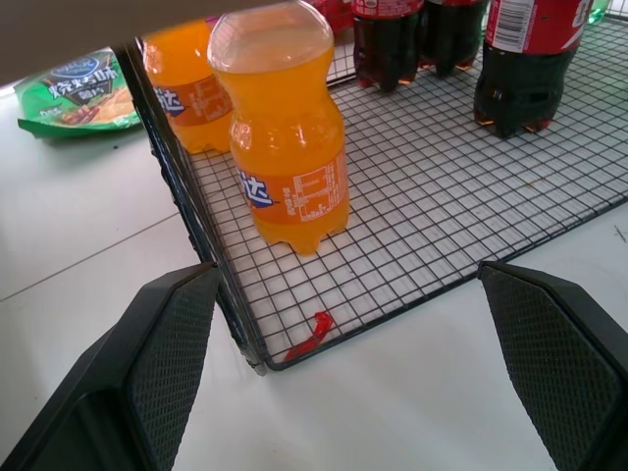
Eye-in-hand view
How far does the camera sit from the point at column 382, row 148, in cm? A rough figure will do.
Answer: 31 centimeters
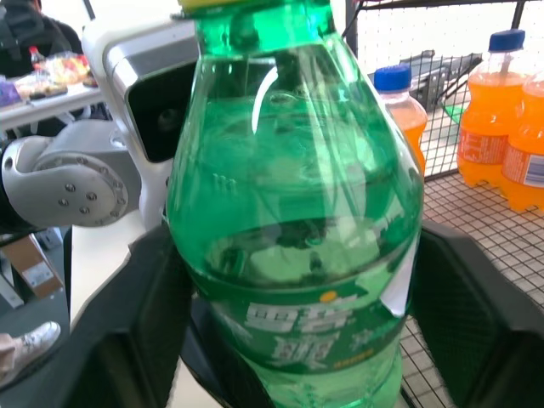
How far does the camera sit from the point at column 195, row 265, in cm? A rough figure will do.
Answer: 7 centimeters
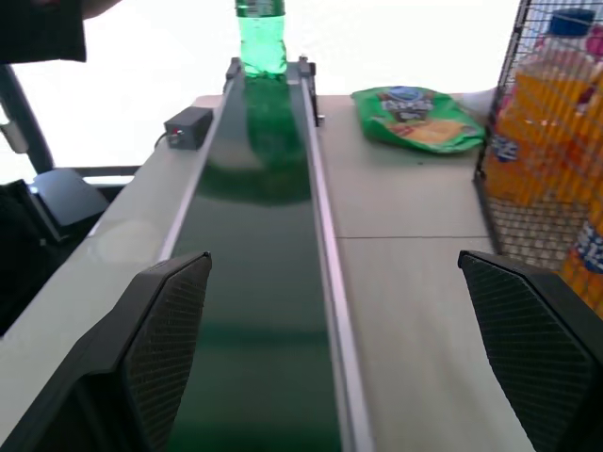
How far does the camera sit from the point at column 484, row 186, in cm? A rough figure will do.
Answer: 36 centimeters
